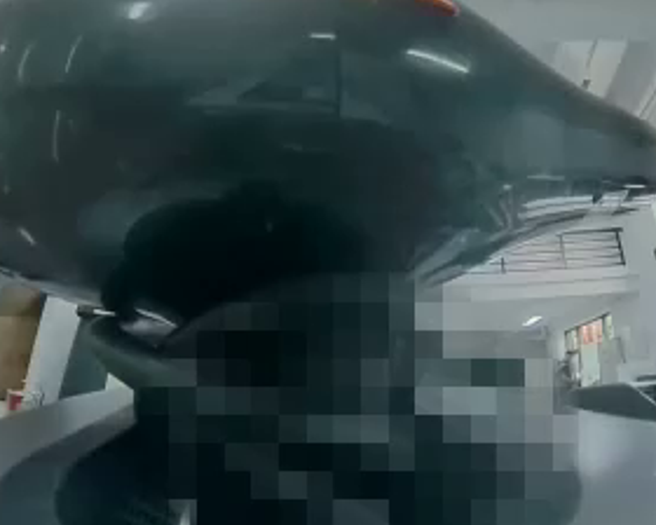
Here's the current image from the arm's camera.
Tell me by how much the surface at [577, 312] is farther from the camera than the surface at [59, 357]. Measure in meters. Leave out the unit.
5.03
Tell me by how much the surface at [575, 275] is farther from the camera than the surface at [52, 315]. Measure in meters. Leave out the unit.
4.73
Tell me by how much the surface at [612, 230] is farther from the camera than the surface at [19, 380]. Measure in meters. Leave out the unit.
4.82
